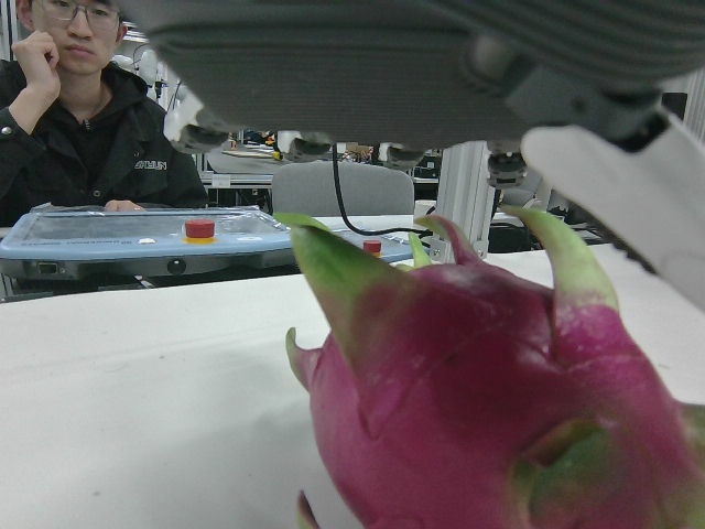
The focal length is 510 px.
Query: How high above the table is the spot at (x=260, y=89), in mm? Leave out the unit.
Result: 142
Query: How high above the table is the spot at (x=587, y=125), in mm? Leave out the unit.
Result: 140
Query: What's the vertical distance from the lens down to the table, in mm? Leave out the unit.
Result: 136
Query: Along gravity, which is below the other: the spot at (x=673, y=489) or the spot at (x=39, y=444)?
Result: spot at (x=39, y=444)
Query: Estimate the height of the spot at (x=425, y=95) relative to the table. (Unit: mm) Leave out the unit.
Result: 144
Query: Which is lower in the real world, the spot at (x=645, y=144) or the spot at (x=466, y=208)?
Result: spot at (x=466, y=208)
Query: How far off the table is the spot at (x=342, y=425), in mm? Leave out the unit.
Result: 55
